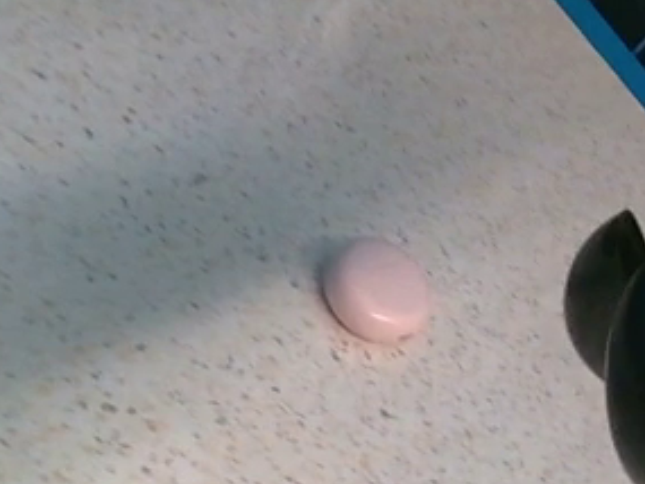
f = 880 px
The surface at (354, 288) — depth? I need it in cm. 37.4 cm
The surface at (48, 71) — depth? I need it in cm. 39.5 cm
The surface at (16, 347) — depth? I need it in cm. 31.2 cm
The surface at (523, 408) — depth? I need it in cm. 40.3 cm
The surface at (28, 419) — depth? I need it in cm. 29.8 cm
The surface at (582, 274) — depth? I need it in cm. 16.2 cm
